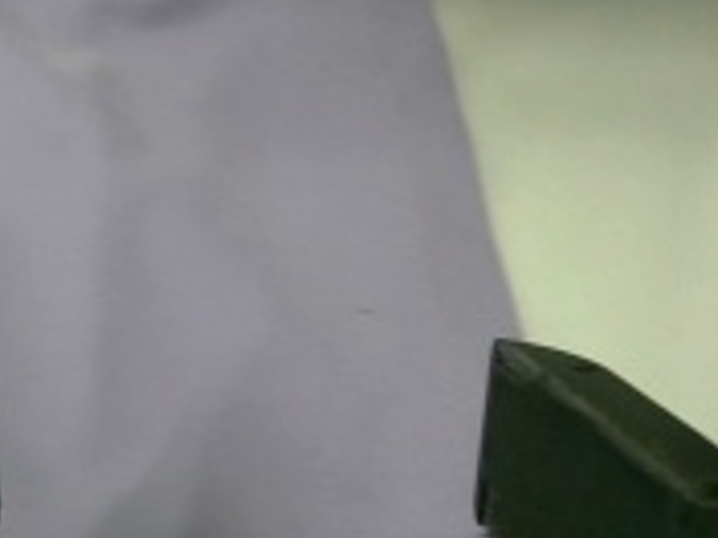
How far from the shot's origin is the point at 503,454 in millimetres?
105

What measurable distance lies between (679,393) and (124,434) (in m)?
0.11

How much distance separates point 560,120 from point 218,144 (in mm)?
86

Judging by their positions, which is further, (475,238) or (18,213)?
(475,238)

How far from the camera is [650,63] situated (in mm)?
256

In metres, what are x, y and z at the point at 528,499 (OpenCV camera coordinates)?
(0.017, 0.025, 0.098)

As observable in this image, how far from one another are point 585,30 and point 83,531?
190 millimetres

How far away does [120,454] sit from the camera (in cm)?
15.3

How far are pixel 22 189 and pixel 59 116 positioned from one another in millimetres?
25

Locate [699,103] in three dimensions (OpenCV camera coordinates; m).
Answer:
(0.083, -0.041, 0.249)

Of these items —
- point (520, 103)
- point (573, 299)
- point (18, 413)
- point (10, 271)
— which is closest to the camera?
point (18, 413)

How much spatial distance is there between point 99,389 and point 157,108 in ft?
0.27

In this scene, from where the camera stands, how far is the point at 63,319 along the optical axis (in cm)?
16.7

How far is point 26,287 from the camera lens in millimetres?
170

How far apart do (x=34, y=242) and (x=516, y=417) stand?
0.381 ft

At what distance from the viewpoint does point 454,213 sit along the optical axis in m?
0.21

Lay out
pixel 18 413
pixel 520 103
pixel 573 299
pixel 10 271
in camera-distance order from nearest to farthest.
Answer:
pixel 18 413
pixel 10 271
pixel 573 299
pixel 520 103

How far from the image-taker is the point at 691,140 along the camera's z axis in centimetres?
24.1

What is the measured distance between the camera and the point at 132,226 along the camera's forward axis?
7.38 inches

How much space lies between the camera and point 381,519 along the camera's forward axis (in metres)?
0.16

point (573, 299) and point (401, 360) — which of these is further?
point (573, 299)

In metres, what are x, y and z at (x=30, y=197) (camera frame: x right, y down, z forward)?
(-0.072, -0.016, 0.187)
